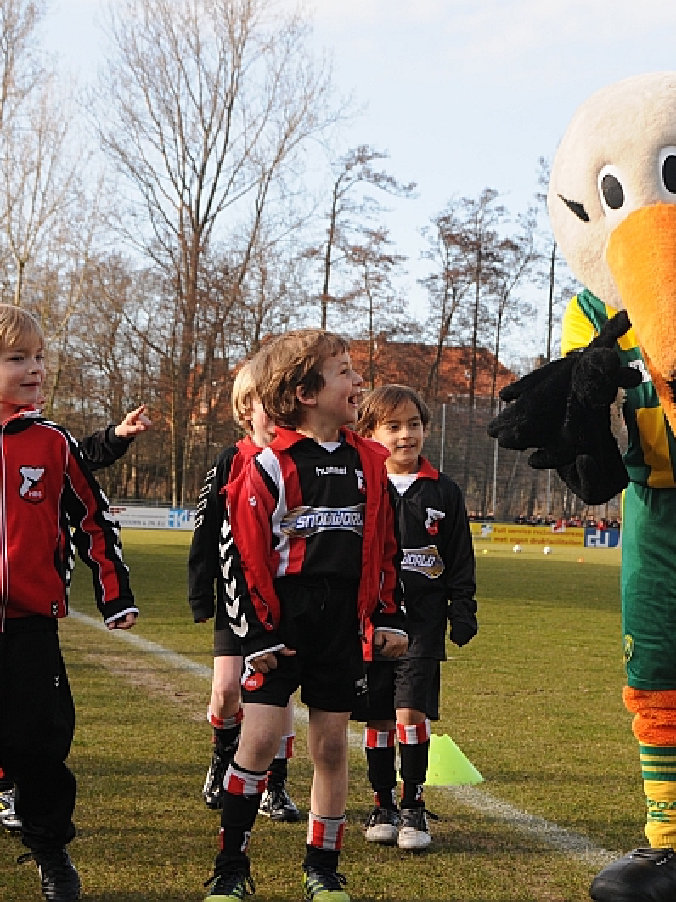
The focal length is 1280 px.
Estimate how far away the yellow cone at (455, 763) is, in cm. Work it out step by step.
Opposite edges: (426, 779), (484, 779)
Physical span ≈ 25.3 cm
Span in the image = 484 - 426 = 58 px
Distance = focal length · physical span / span in the image = 1280 · 25.3 / 58 = 558.3 cm
